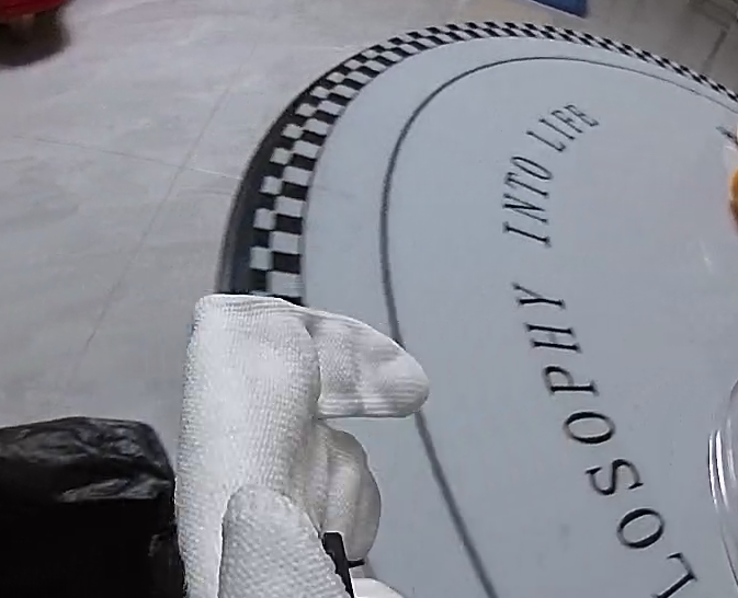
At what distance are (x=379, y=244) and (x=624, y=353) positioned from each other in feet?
0.387

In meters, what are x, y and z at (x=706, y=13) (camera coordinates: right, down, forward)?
(1.795, -1.553, 3.039)

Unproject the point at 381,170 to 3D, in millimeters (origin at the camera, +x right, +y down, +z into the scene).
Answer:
(7, -64, 331)

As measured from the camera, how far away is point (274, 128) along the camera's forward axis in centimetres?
33.6

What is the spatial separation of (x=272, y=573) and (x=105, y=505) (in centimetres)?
33.9

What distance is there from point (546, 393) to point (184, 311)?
1.987 ft

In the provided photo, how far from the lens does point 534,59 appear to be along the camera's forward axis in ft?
1.650

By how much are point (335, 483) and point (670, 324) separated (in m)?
0.242

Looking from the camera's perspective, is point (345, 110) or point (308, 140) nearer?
point (308, 140)

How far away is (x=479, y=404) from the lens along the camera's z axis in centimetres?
24.4

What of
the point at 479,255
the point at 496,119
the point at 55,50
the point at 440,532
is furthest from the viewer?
the point at 55,50

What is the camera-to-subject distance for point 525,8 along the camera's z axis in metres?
1.984

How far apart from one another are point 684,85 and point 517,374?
47.5cm

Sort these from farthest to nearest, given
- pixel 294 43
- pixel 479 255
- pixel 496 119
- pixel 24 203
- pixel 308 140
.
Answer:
pixel 294 43
pixel 24 203
pixel 496 119
pixel 308 140
pixel 479 255

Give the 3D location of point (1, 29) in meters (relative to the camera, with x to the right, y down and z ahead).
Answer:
(-0.737, -0.603, 1.200)

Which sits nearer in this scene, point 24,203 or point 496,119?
point 496,119

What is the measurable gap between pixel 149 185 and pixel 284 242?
0.729 metres

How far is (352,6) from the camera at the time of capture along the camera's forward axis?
160.2 cm

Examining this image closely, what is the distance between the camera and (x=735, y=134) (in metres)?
0.547

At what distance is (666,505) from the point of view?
236 millimetres

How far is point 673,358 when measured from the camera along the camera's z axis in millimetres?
297

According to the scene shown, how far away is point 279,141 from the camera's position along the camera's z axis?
327 millimetres

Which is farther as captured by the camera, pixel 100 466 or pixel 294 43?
pixel 294 43
